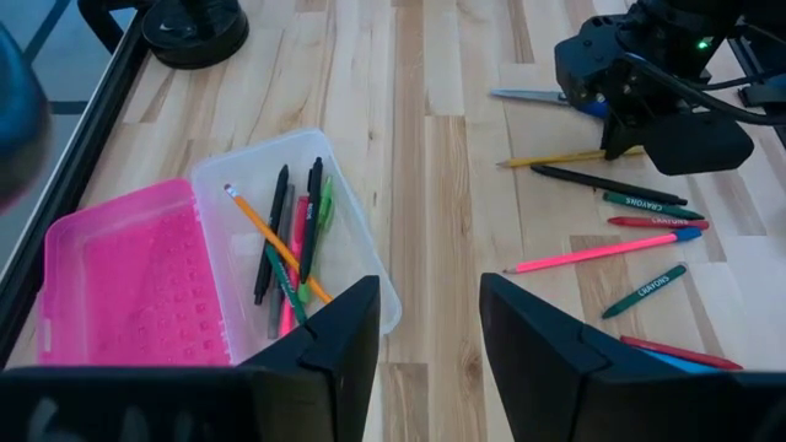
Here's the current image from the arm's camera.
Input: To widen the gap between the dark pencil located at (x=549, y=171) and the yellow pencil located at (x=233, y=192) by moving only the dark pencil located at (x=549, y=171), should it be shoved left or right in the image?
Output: Right.
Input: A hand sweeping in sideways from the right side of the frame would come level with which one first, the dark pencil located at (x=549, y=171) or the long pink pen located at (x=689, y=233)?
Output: The long pink pen.
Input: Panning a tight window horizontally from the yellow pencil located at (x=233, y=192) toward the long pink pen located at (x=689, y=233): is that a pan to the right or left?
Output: Right.
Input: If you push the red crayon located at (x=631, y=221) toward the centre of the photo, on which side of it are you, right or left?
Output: Right.
